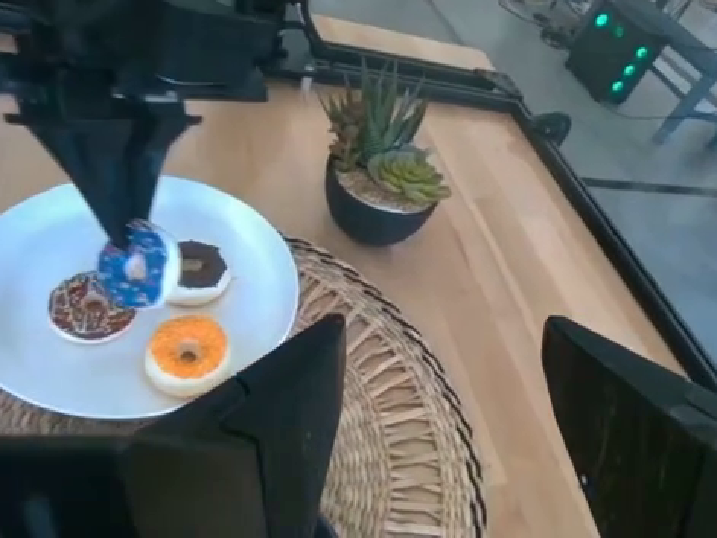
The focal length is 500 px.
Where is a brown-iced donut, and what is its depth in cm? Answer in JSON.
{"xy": [84, 307], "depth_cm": 29.3}
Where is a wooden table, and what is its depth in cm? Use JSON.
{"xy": [525, 279], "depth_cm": 49.2}
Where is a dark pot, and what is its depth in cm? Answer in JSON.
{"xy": [378, 220], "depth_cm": 40.9}
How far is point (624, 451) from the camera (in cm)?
7.6
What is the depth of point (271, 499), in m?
0.062
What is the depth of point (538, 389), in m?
0.405
